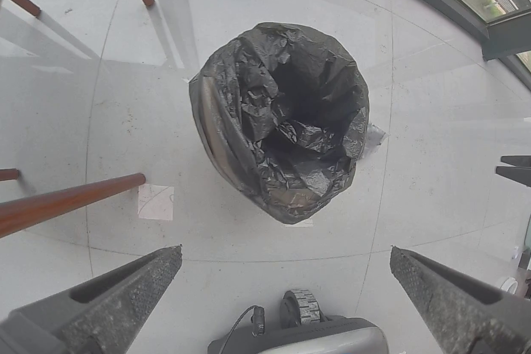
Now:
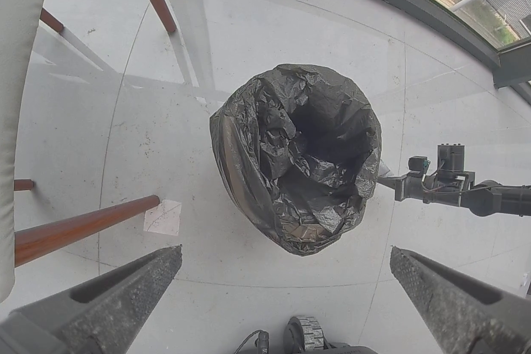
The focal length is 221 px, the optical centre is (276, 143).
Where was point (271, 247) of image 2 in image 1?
[261, 219]
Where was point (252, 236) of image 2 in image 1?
[242, 210]
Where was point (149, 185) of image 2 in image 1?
[133, 163]
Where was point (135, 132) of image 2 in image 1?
[117, 109]
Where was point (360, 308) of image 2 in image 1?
[354, 280]
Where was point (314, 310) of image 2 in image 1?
[309, 283]
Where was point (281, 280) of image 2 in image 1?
[273, 254]
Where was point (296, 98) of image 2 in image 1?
[277, 56]
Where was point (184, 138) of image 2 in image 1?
[167, 113]
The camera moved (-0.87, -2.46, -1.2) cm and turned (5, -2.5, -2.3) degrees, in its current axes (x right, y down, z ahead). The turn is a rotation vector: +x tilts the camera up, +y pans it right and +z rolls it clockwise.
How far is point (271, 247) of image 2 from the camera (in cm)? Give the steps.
Same point in image 1: (261, 219)
Lens distortion: too large to triangulate
Depth by eye ≈ 52.7 cm
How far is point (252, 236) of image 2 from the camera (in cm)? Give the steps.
Same point in image 1: (242, 210)
Lens distortion: small
With the camera's turn undone = (242, 210) rotated by (-5, 2.5, 2.3) degrees = (248, 230)
Disparity in y = 230 - 236 = -6 px, too small to triangulate
Depth by eye ≈ 51.7 cm
